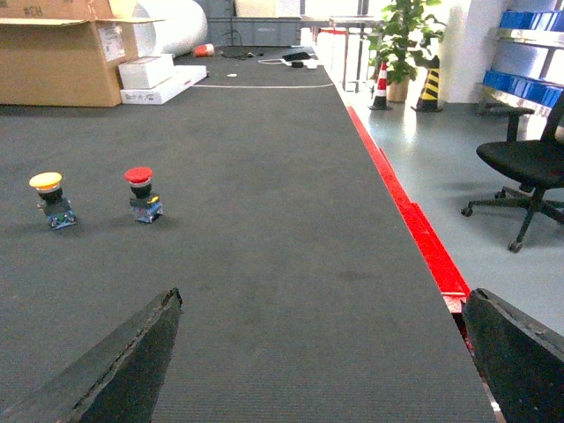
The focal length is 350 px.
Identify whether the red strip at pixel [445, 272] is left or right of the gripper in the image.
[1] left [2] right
2
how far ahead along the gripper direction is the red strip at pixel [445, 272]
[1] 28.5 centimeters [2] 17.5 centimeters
1
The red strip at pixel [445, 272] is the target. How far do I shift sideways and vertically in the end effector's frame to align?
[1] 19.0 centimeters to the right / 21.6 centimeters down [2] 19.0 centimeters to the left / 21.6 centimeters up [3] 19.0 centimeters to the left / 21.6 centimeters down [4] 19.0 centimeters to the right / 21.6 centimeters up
1
